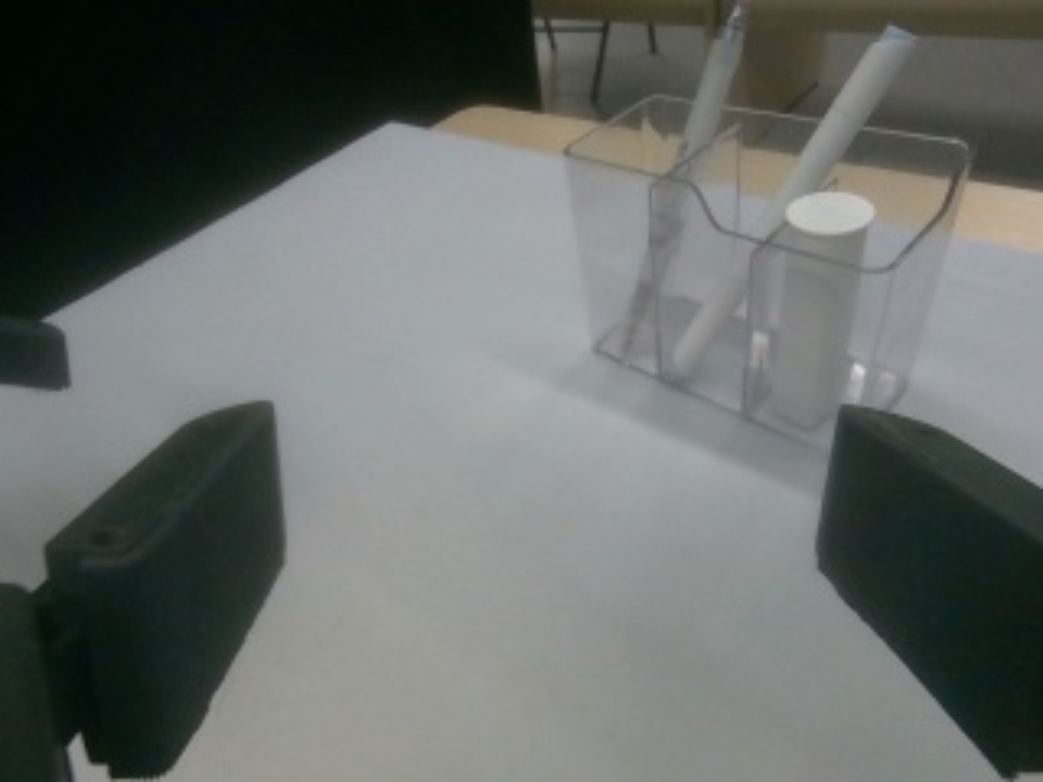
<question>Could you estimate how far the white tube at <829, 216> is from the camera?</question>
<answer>22.9cm.</answer>
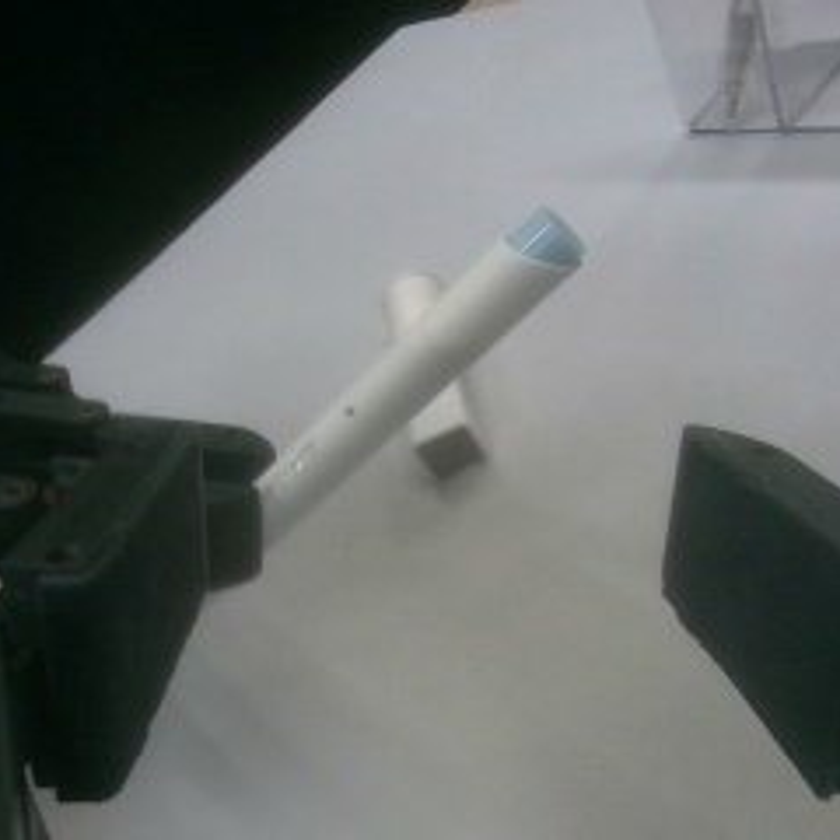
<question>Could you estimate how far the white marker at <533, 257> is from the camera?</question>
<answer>13.1cm.</answer>
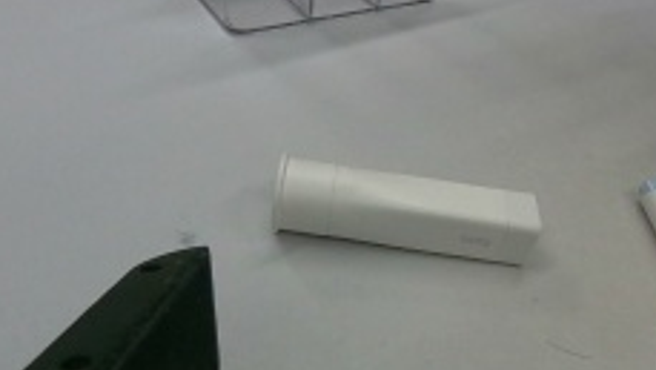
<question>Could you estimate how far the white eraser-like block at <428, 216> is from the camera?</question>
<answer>20.4cm.</answer>
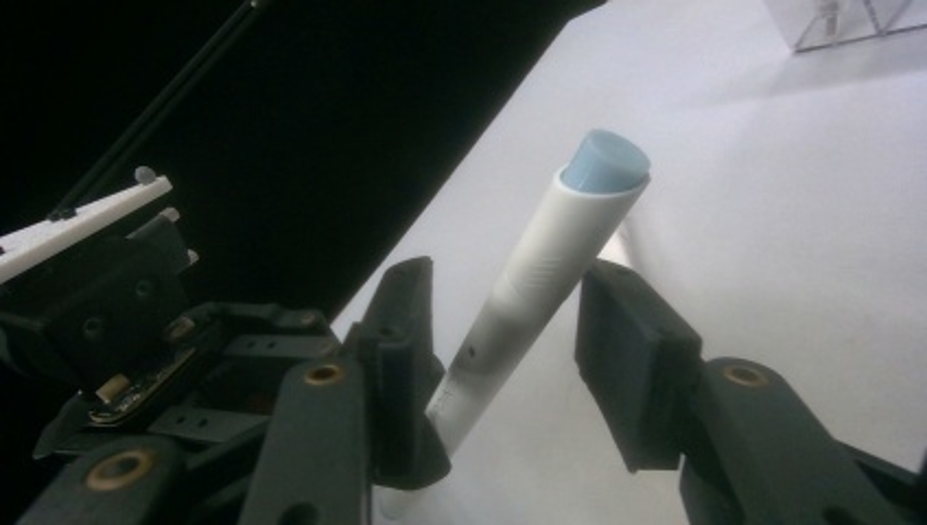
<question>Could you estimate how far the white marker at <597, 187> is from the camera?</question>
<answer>7.2cm.</answer>
